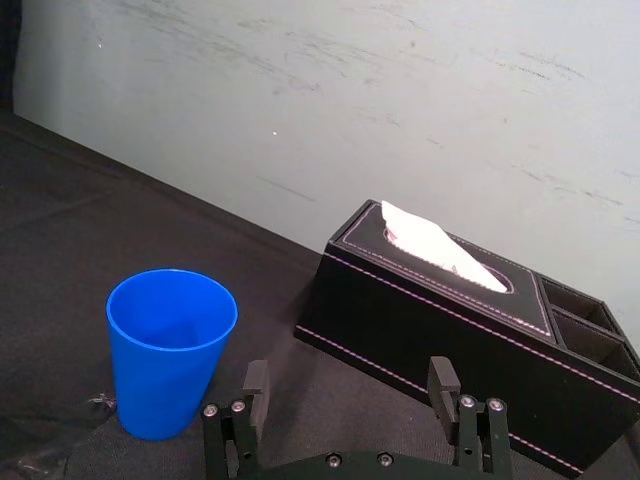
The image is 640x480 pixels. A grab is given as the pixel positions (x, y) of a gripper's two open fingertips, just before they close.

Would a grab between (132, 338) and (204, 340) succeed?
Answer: No

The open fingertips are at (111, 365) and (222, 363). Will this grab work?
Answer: No

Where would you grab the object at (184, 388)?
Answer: [[81, 339], [245, 352]]

